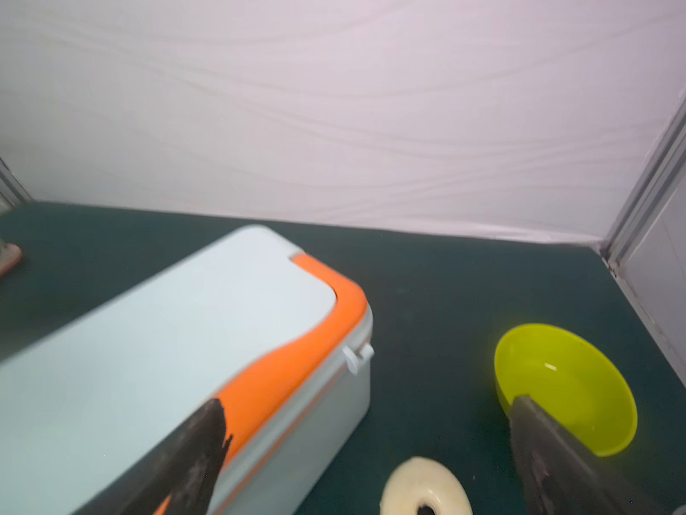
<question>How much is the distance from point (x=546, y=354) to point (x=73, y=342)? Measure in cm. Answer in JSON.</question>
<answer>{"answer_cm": 41.8}</answer>
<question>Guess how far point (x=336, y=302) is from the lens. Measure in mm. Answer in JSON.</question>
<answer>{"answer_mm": 214}</answer>
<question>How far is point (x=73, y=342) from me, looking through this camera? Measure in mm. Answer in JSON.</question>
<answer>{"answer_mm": 204}</answer>
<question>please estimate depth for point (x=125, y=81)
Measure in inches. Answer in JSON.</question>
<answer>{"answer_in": 18.9}</answer>
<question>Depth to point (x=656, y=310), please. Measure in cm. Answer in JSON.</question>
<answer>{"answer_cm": 37.1}</answer>
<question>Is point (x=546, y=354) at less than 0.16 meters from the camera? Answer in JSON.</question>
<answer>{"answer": false}</answer>
